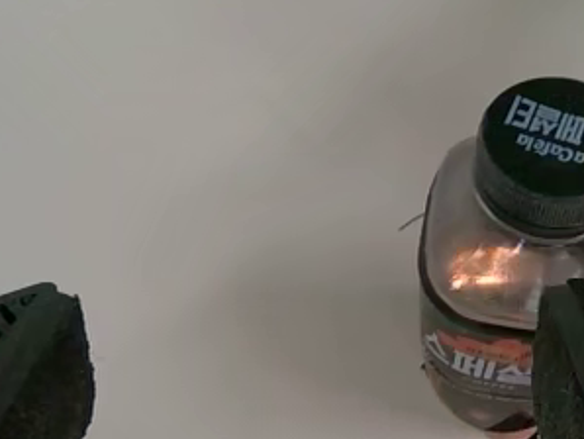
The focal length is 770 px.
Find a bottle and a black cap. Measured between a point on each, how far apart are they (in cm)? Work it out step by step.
Bottle: at (534, 198), depth: about 18.4 cm
Black cap: at (555, 144), depth: about 18.8 cm
Gap in the image plane: about 1.5 cm
Depth gap = 18.8 - 18.4 = 0.4 cm
Distance = sqrt(gap in the image plane^2 + depth gap^2) = sqrt(1.5^2 + 0.4^2) = 1.6 cm
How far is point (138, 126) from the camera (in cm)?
41.1
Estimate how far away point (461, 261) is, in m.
0.21
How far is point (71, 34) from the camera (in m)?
0.45
